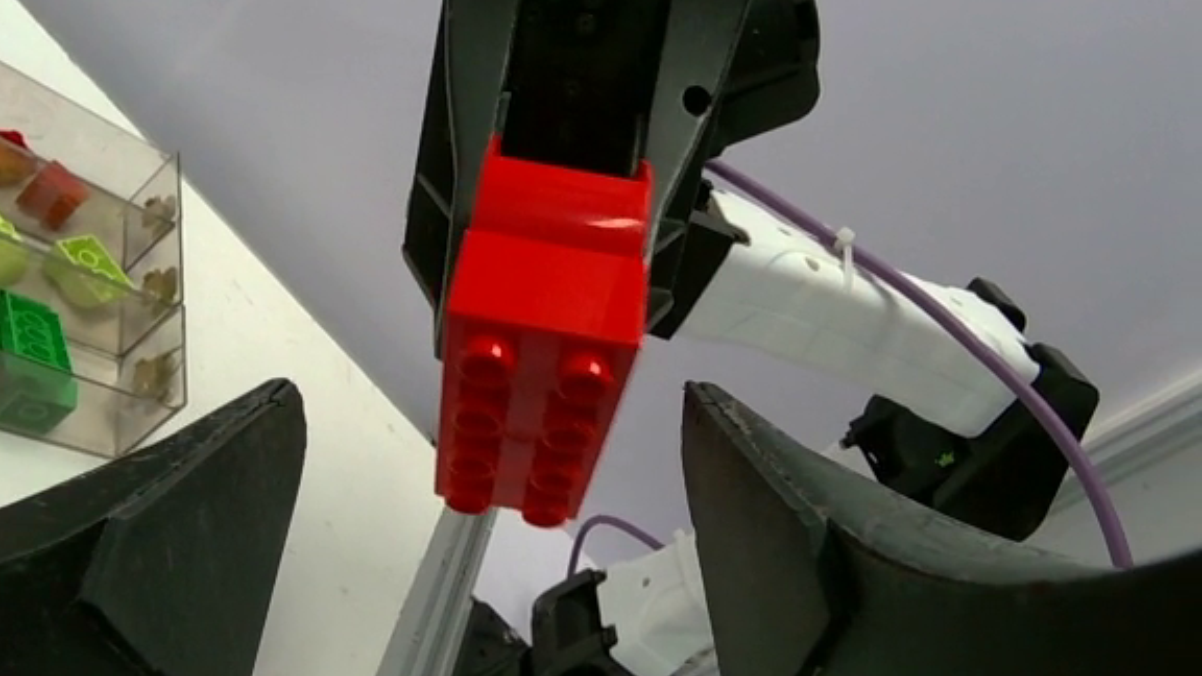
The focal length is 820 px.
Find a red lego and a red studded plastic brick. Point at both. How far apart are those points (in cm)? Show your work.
Red lego: at (55, 192), depth: about 52.8 cm
Red studded plastic brick: at (545, 303), depth: about 13.2 cm
Gap in the image plane: about 31.4 cm
Depth gap = 52.8 - 13.2 = 39.6 cm
Straight-line distance = sqrt(gap in the image plane^2 + depth gap^2) = sqrt(31.4^2 + 39.6^2) = 50.5 cm
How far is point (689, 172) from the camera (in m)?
0.234
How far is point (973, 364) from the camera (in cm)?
39.2
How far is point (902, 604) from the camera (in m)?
0.062
